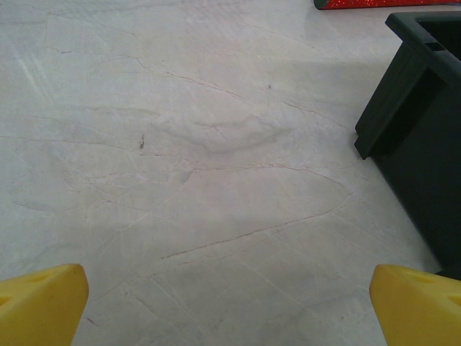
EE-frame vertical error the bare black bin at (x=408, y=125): 29 millimeters up.
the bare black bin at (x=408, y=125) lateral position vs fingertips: 100 millimeters right.
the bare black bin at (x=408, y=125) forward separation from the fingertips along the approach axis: 82 millimeters.
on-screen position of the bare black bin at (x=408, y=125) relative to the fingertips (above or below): Above.
